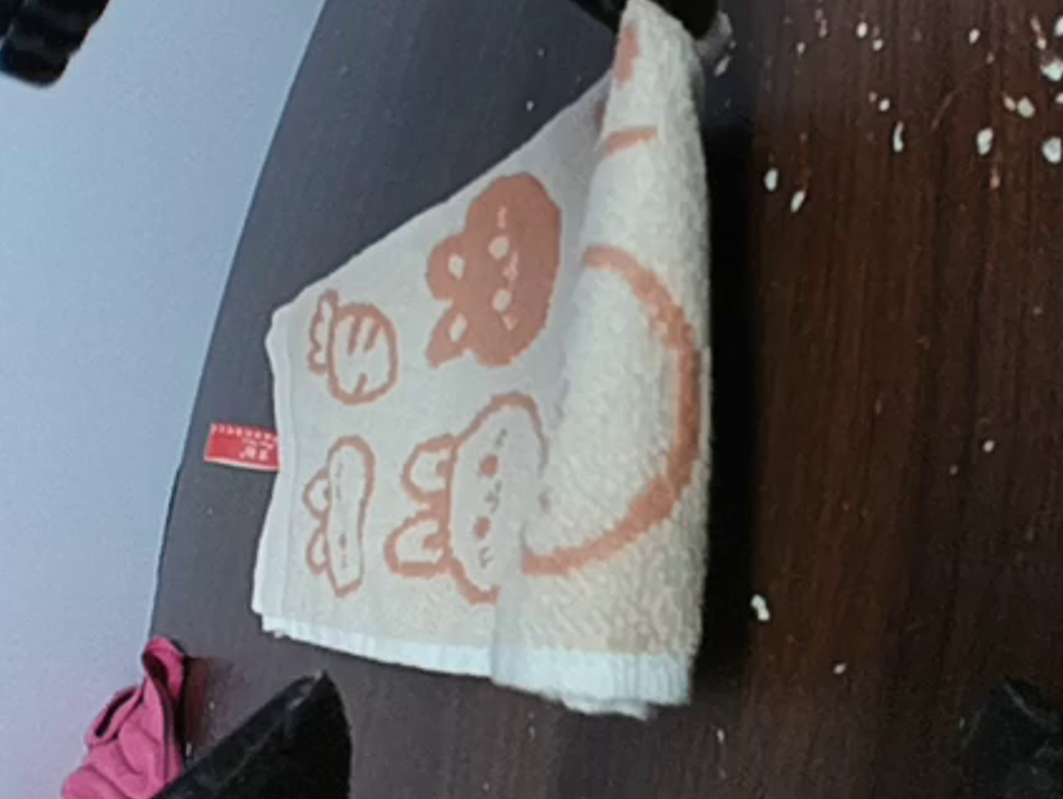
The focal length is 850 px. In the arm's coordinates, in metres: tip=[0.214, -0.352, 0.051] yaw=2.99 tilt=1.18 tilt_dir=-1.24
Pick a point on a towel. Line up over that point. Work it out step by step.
Towel: at (494, 379)
Spot straight below the gripper: (849, 734)
Offset right in the picture ≈ -0.086 m
Offset up in the picture ≈ 0.085 m
Picture right, in the arm's axes = (cos(yaw), sin(yaw)) = (cos(2.99), sin(2.99)) = (-0.989, 0.151)
Picture up, in the arm's axes = (-sin(yaw), cos(yaw)) = (-0.151, -0.989)
Move = offset right × picture right + offset up × picture up = -0.086 × (-0.989, 0.151) + 0.085 × (-0.151, -0.989) = (0.072, -0.097) m
Goal = tip + move = (0.214, -0.352) + (0.072, -0.097) = (0.286, -0.449) m
Length of the move = √(0.072² + (-0.097)²) = 0.121 m
Lined up already (within 0.02 m)? 0.121 ≥ 0.02, so no
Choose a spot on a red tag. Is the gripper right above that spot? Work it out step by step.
Red tag: at (238, 447)
Spot straight below the gripper: (849, 734)
Offset right in the picture ≈ -0.367 m
Offset up in the picture ≈ 0.139 m
Picture right, in the arm's axes = (cos(yaw), sin(yaw)) = (cos(2.99), sin(2.99)) = (-0.989, 0.151)
Picture up, in the arm's axes = (-sin(yaw), cos(yaw)) = (-0.151, -0.989)
Move = offset right × picture right + offset up × picture up = -0.367 × (-0.989, 0.151) + 0.139 × (-0.151, -0.989) = (0.342, -0.193) m
Goal = tip + move = (0.214, -0.352) + (0.342, -0.193) = (0.556, -0.545) m
Length of the move = √(0.342² + (-0.193)²) = 0.393 m
Lined up (within 0.02 m)? 0.393 ≥ 0.02, so no
